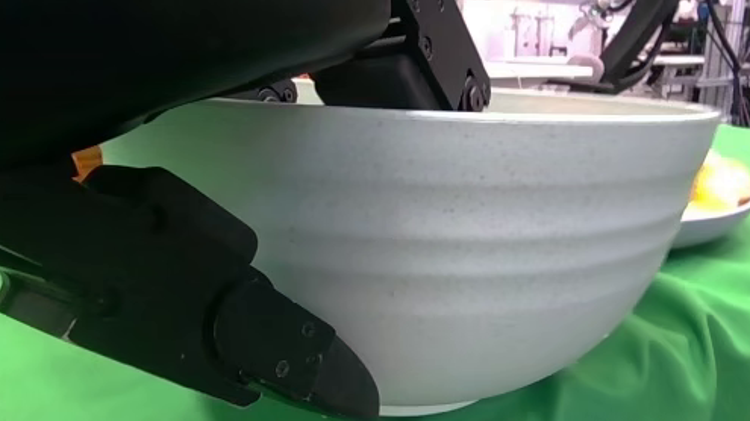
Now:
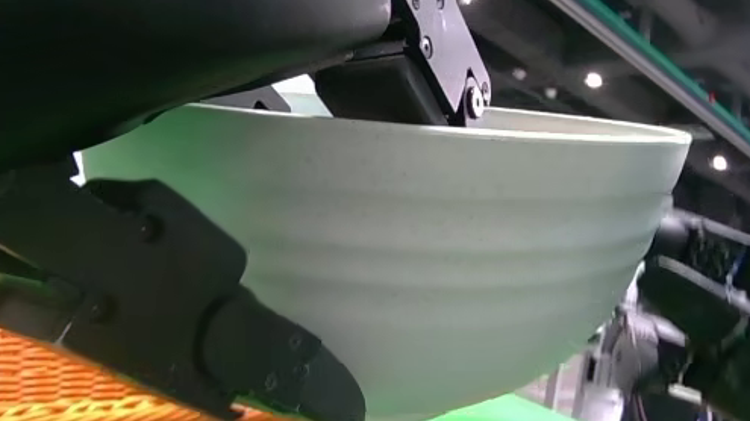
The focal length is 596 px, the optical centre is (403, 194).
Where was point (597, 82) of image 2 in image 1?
out of view
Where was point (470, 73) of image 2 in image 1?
moved
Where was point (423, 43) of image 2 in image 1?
moved
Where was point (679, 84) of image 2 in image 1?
out of view
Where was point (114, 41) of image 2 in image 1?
on the gripper
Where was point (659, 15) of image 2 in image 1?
out of view
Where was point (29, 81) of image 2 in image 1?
on the gripper
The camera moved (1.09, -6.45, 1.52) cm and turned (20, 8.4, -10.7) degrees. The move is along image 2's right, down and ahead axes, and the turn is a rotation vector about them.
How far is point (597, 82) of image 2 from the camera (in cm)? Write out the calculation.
In image 1: out of view, so can't triangulate
Estimated depth ≈ 566.5 cm
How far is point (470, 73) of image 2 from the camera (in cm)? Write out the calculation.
In image 1: it moved, so can't triangulate
Estimated depth ≈ 16.5 cm
